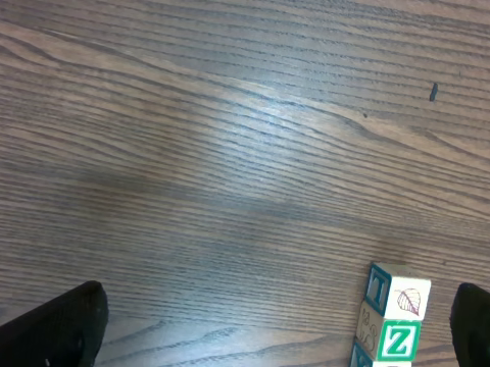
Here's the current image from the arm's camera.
[request] In this picture, the blue-bordered block located at (397,291) is left of the gripper or right?
[reply] right
[request] Please estimate how far the blue-bordered block located at (397,291) lies ahead of the gripper tips along its pointing axis. (Unit: centimeters)
[reply] 9.6 cm
